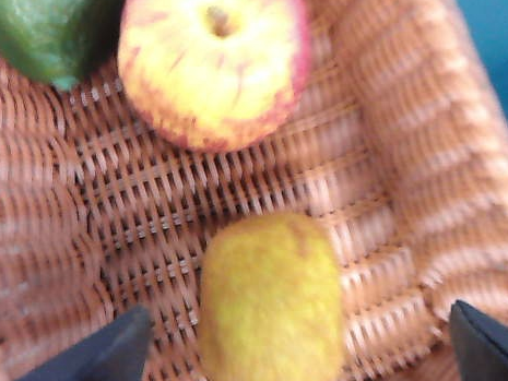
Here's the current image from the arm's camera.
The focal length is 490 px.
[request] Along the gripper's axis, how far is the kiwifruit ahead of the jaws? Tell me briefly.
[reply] 3.5 centimetres.
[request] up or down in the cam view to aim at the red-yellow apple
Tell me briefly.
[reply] Up, in the image.
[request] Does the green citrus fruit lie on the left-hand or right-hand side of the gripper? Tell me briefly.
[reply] Easy: left.
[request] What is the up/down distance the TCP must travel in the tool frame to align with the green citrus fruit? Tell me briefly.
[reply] A correction of 7.4 centimetres up.
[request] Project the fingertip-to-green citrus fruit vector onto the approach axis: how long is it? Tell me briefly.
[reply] The green citrus fruit: 8.8 centimetres.
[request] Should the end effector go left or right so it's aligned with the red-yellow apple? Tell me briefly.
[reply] For the red-yellow apple, it's left.
